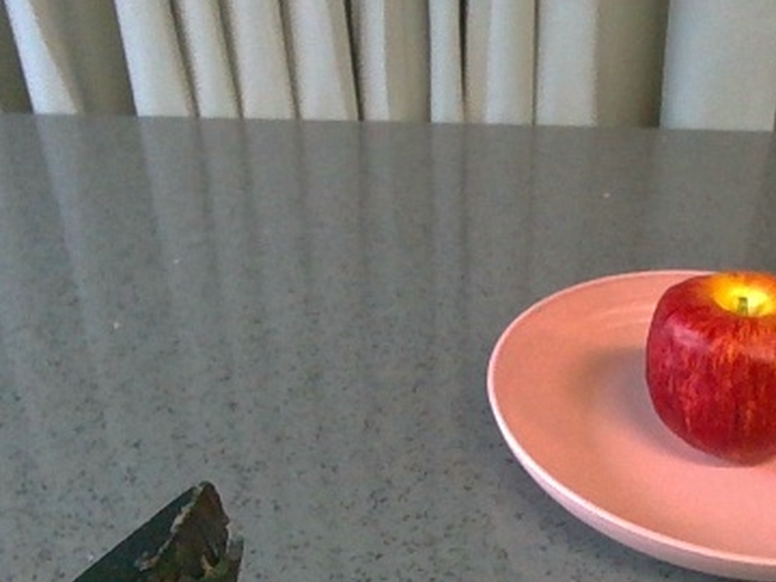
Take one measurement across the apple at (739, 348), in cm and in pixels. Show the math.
Real size: about 7.4 cm
Edges: (739, 272), (739, 464)
Size in the image = 464 - 272 = 192 px
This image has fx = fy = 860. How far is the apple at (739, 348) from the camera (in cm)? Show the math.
Distance from the camera = focal length * real size / size in the image = 860 * 7.4 / 192 = 33.1 cm
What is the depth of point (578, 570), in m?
0.29
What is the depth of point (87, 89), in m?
0.74
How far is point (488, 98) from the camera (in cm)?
71.8
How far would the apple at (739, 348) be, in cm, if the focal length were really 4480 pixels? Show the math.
Distance from the camera = focal length * real size / size in the image = 4480 * 7.4 / 192 = 172.7 cm
